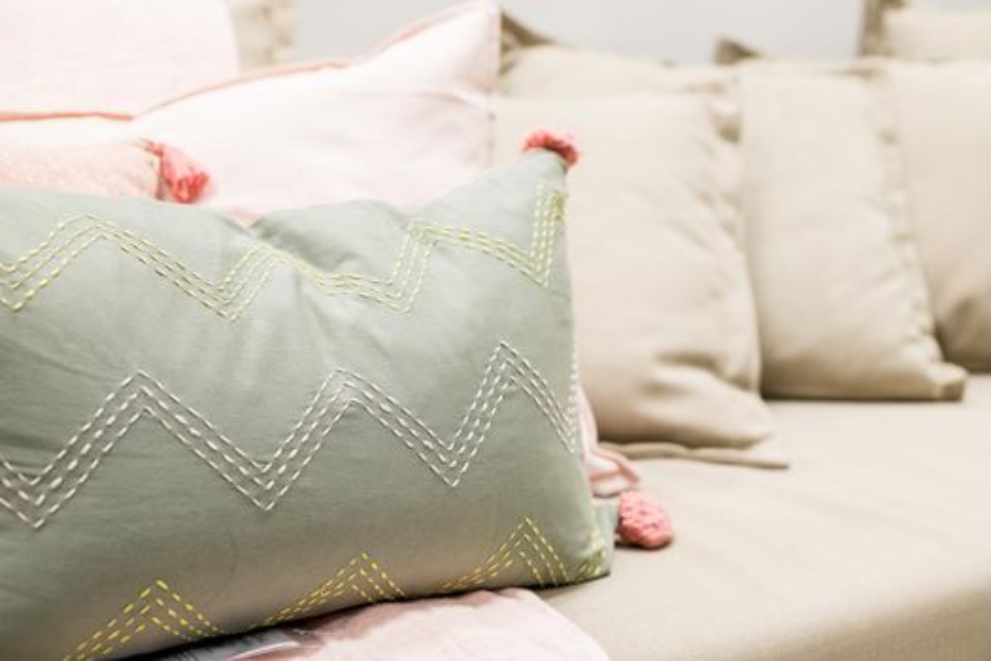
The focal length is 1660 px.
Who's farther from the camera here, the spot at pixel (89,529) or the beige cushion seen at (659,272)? That would be the beige cushion seen at (659,272).
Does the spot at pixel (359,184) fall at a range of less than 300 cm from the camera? Yes
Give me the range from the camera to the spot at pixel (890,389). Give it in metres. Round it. Close to 2.06 m.
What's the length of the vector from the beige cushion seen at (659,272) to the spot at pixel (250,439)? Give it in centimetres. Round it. Approximately 67 cm.
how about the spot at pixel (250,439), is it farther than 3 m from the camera No
